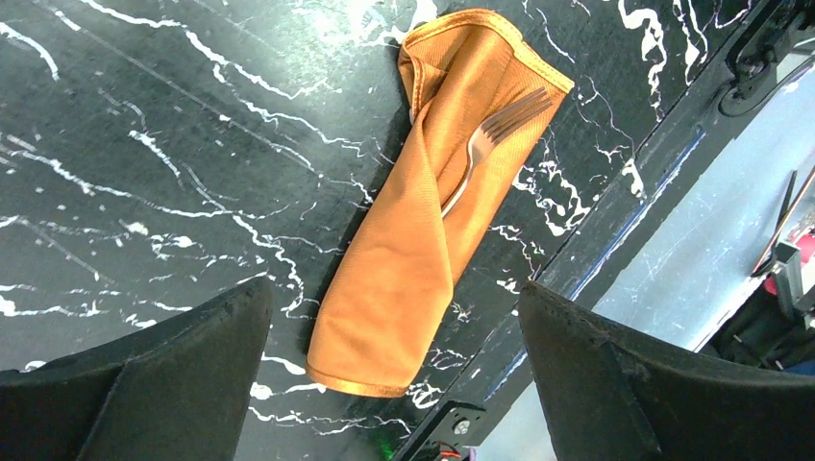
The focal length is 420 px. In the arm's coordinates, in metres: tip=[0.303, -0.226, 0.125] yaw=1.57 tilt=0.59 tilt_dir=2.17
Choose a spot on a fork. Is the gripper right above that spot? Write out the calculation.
Fork: at (499, 125)
Spot straight below the gripper: (301, 175)
Offset right in the picture ~ 0.126 m
Offset up in the picture ~ 0.014 m
Picture right, in the arm's axes = (cos(yaw), sin(yaw)) = (cos(1.57), sin(1.57)) = (0.001, 1.000)
Picture up, in the arm's axes = (-sin(yaw), cos(yaw)) = (-1.000, 0.001)
Move = offset right * picture right + offset up * picture up = 0.126 * (0.001, 1.000) + 0.014 * (-1.000, 0.001) = (-0.014, 0.126) m
Goal = tip + move = (0.303, -0.226) + (-0.014, 0.126) = (0.289, -0.100) m
Distance to move = sqrt((-0.014)**2 + 0.126**2) = 0.127 m
Lined up (within 0.02 m)? 0.127 >= 0.02, so no
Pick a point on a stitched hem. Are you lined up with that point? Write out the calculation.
Stitched hem: at (363, 389)
Spot straight below the gripper: (301, 175)
Offset right in the picture ~ 0.013 m
Offset up in the picture ~ -0.147 m
Picture right, in the arm's axes = (cos(yaw), sin(yaw)) = (cos(1.57), sin(1.57)) = (0.001, 1.000)
Picture up, in the arm's axes = (-sin(yaw), cos(yaw)) = (-1.000, 0.001)
Move = offset right * picture right + offset up * picture up = 0.013 * (0.001, 1.000) + (-0.147) * (-1.000, 0.001) = (0.147, 0.013) m
Goal = tip + move = (0.303, -0.226) + (0.147, 0.013) = (0.450, -0.213) m
Distance to move = sqrt(0.147**2 + 0.013**2) = 0.148 m
Lined up (within 0.02 m)? 0.148 >= 0.02, so no
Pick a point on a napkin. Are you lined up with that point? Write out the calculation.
Napkin: at (471, 67)
Spot straight below the gripper: (301, 175)
Offset right in the picture ~ 0.089 m
Offset up in the picture ~ 0.054 m
Picture right, in the arm's axes = (cos(yaw), sin(yaw)) = (cos(1.57), sin(1.57)) = (0.001, 1.000)
Picture up, in the arm's axes = (-sin(yaw), cos(yaw)) = (-1.000, 0.001)
Move = offset right * picture right + offset up * picture up = 0.089 * (0.001, 1.000) + 0.054 * (-1.000, 0.001) = (-0.054, 0.089) m
Goal = tip + move = (0.303, -0.226) + (-0.054, 0.089) = (0.249, -0.137) m
Distance to move = sqrt((-0.054)**2 + 0.089**2) = 0.104 m
Lined up (within 0.02 m)? 0.104 >= 0.02, so no
